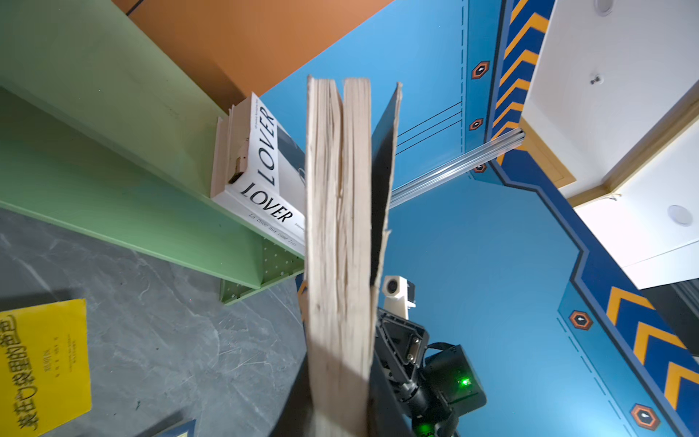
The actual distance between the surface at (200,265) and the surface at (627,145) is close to 2617 millimeters.
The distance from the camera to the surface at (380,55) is 506 millimeters.
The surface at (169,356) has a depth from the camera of 459 millimeters.
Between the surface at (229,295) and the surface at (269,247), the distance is 148 millimeters.
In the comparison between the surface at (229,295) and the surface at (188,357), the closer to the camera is the surface at (188,357).
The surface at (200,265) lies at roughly 447 millimeters from the camera.
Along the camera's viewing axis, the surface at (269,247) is 626 millimeters out.
